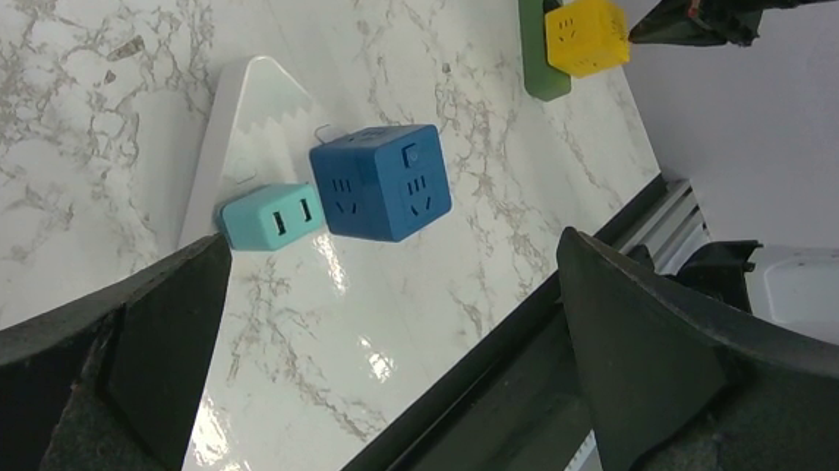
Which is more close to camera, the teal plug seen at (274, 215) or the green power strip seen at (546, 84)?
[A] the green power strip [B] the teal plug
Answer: B
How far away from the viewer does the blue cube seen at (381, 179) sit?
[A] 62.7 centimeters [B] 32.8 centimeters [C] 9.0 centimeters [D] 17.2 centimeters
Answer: B
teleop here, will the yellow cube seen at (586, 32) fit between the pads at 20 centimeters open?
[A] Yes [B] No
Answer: A
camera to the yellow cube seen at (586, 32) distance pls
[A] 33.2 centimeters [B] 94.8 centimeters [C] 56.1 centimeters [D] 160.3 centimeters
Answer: C
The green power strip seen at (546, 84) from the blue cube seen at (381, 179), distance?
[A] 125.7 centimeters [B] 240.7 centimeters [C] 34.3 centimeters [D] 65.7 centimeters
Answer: C
